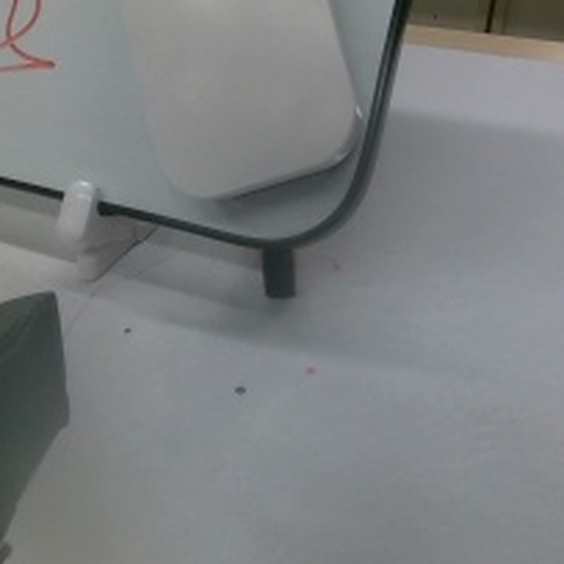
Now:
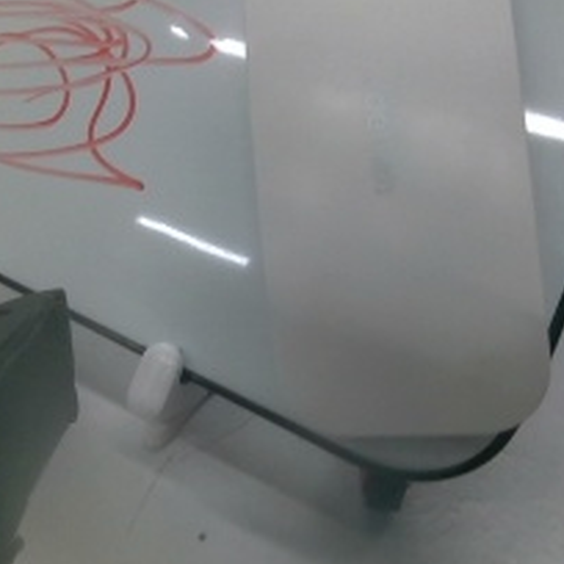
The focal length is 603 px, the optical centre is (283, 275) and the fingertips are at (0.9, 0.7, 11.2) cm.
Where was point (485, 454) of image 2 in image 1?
[340, 208]
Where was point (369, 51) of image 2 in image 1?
out of view
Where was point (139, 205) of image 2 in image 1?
[52, 81]
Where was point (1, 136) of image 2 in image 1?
out of view
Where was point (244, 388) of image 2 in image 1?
[148, 205]
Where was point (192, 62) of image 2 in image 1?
out of view
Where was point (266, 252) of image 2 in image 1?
[142, 88]
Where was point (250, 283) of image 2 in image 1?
[135, 115]
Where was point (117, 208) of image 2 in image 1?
[35, 87]
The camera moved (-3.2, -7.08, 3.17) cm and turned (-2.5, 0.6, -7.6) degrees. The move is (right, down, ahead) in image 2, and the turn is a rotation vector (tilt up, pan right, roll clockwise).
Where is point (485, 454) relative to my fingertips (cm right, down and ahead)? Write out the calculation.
Same point in image 1: (340, 208)
Lens distortion: small
Without the rotation = (340, 208) rotated by (2.5, -0.6, 7.6) degrees = (344, 189)
Disparity in y = 189 - 454 = -265 px
Pixels from centre = 189 - 275 = -86 px
Depth = (focal length * move down - pixels from centre * move ahead) / disparity = (603 * (-7.08) - (-86) * 3.17) / (-265) = (-4269.24 - (-272.62)) / (-265) = -3996.62 / (-265) = 15.1 cm
Right of the camera = (x - centre x) * depth / focal length = (485 - 283) * 15.1 / 603 = 5.1 cm
Down from the camera = (y - centre y) * depth / focal length = (454 - 275) * 15.1 / 603 = 4.5 cm
Offset = (right, down, depth) - fingertips = (5.1, 4.5, 15.1) - (0.9, 0.7, 11.2) = (4.2, 3.8, 3.9) cm
Between the fingers? no
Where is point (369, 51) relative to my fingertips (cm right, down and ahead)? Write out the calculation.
Same point in image 1: out of view, so can't triangulate
Depth by eye: about 13.9 cm
Right of the camera = (x - centre x) * depth / focal length = (369 - 283) * 13.9 / 603 = 2.0 cm
Down from the camera = (y - centre y) * depth / focal length = (51 - 275) * 13.9 / 603 = -5.2 cm
Offset = (right, down, depth) - fingertips = (2.0, -5.2, 13.9) - (0.9, 0.7, 11.2) = (1.1, -5.9, 2.7) cm
Between the fingers? no
